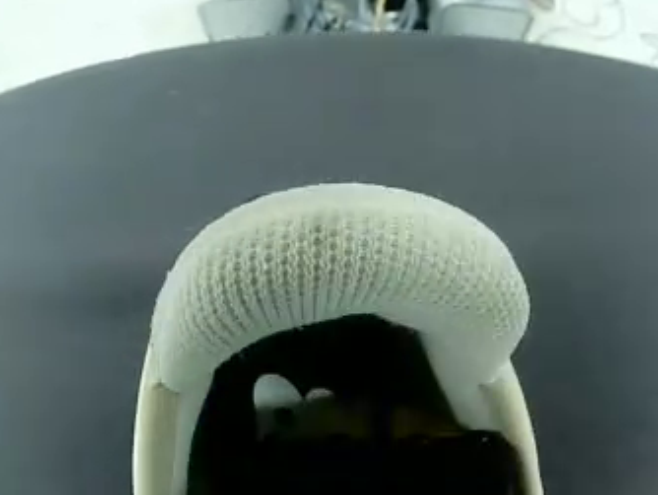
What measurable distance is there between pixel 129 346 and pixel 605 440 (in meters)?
0.21

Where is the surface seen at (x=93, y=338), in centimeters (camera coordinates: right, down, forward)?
(-10.6, 4.0, 16.2)

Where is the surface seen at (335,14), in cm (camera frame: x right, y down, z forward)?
(0.2, -59.7, 95.5)

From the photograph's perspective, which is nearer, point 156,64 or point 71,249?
point 71,249

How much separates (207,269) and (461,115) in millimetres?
154

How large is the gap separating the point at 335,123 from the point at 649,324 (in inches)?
6.83

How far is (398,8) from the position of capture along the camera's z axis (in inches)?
35.23

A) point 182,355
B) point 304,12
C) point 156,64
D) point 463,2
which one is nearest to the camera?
point 182,355

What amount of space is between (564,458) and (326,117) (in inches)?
7.18

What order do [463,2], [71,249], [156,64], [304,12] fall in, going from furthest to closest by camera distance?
[304,12]
[463,2]
[156,64]
[71,249]

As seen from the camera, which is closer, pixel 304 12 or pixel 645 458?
pixel 645 458

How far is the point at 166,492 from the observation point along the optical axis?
0.254 feet

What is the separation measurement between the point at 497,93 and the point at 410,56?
48mm

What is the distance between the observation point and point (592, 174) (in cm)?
16.8

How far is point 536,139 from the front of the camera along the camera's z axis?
0.17 meters

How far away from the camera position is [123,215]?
0.580 ft

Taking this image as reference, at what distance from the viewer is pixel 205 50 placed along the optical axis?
8.00 inches

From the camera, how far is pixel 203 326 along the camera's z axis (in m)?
0.07

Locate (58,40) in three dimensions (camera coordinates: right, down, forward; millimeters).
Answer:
(-1119, -797, 1255)

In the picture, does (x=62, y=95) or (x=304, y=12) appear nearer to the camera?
(x=62, y=95)

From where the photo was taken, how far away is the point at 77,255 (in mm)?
173

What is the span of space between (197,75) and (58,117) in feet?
0.30

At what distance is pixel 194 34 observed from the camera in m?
1.17
